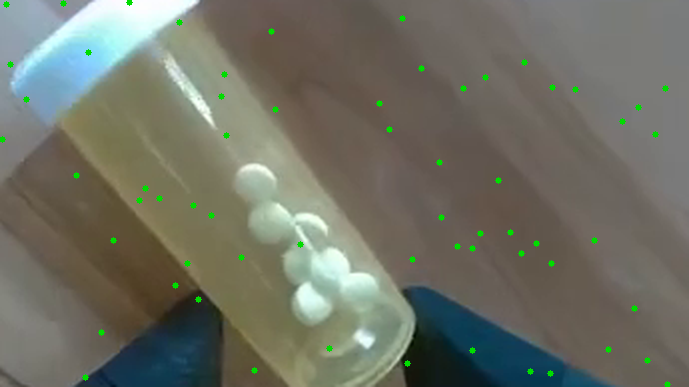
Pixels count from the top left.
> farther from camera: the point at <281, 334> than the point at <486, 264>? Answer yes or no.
No
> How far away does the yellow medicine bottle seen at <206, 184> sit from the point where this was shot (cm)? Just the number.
8.7
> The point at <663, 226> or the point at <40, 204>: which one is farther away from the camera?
point at <663, 226>
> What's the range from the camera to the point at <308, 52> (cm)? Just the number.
10.5
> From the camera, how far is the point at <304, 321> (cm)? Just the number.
9.1
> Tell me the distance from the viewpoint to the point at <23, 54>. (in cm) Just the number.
9.6
